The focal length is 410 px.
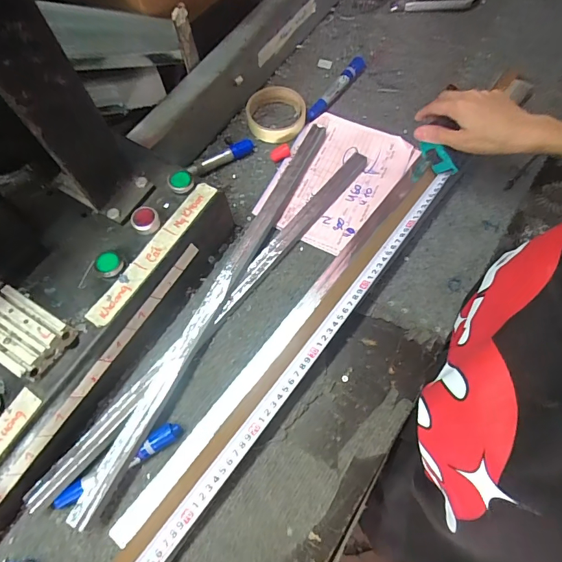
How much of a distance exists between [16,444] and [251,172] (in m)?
0.414

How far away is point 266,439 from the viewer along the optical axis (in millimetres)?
436

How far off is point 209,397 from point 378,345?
8.00 inches

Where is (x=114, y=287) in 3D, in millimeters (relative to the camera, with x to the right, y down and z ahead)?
(-170, 7, 427)

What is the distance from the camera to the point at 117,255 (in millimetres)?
443

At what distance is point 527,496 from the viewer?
19.9cm

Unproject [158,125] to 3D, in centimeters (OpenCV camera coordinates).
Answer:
(-15.2, -19.4, 52.3)

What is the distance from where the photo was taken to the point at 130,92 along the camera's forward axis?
516 millimetres

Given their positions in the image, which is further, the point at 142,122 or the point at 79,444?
the point at 142,122

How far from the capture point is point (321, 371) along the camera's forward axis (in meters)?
0.465

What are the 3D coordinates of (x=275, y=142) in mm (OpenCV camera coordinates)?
(-6, -201, 601)

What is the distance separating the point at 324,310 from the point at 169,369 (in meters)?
0.183

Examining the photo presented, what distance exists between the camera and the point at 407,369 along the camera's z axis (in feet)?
1.510

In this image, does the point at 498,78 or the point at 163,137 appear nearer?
the point at 163,137

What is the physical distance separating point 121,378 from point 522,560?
407mm

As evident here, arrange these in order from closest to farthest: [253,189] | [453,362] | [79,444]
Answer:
1. [453,362]
2. [79,444]
3. [253,189]

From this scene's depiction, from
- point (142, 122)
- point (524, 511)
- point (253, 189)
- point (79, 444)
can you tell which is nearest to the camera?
point (524, 511)

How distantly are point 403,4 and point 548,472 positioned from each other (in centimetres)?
76.4

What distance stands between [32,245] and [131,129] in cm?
18.5

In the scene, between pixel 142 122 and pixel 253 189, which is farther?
pixel 253 189

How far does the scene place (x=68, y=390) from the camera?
40.2cm

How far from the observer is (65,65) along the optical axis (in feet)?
1.104

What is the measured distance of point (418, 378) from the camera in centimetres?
45.4
